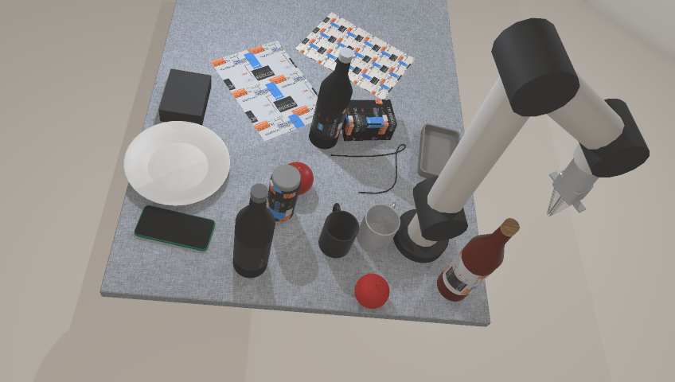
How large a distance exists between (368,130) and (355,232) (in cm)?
31.2

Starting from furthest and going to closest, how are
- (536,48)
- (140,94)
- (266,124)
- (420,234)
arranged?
1. (140,94)
2. (266,124)
3. (420,234)
4. (536,48)

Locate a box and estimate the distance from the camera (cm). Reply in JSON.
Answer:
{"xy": [368, 120], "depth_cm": 137.4}

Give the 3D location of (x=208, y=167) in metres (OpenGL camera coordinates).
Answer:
(-0.306, 0.056, -1.287)

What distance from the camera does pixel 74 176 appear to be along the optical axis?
192.6cm

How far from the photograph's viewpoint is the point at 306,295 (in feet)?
3.841

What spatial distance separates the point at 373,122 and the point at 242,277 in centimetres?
51.2

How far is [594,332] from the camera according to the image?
1991 millimetres

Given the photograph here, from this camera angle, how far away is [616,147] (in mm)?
929

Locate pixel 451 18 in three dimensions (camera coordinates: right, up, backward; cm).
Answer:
(58.8, 88.8, -278.5)

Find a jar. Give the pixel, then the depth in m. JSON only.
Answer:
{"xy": [283, 192], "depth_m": 1.140}

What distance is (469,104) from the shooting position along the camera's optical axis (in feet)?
8.151

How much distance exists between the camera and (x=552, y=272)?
209.2cm

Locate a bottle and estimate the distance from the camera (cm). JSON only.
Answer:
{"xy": [475, 262], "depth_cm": 107.5}

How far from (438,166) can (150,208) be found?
724 mm

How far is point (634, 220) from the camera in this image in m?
2.307

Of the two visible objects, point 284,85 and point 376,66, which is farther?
point 376,66

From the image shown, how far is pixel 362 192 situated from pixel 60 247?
1.090m

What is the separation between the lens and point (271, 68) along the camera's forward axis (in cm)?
149.5

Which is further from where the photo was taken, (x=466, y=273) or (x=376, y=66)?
(x=376, y=66)
